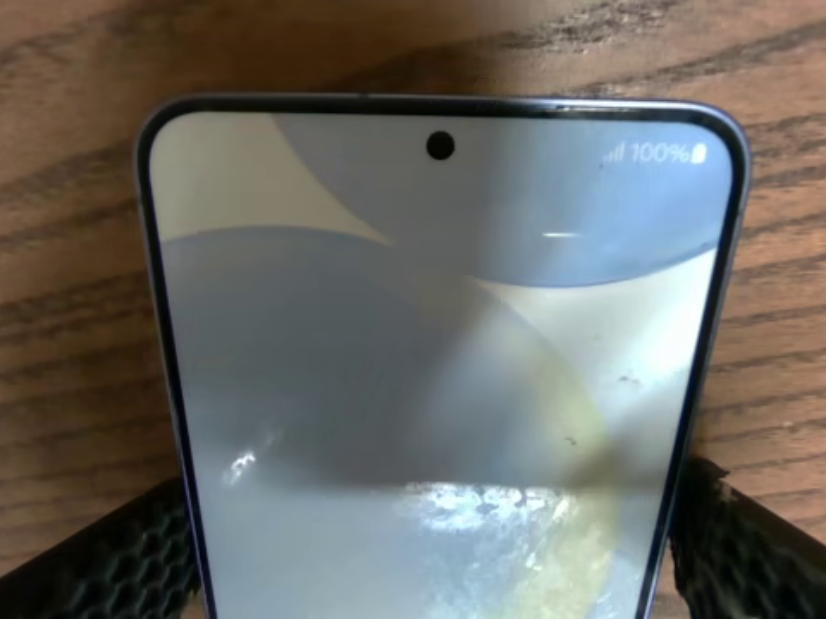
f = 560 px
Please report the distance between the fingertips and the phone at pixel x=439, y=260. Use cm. Approx. 4.6 cm
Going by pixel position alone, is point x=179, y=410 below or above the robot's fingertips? Above
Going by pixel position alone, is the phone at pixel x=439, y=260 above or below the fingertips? Above
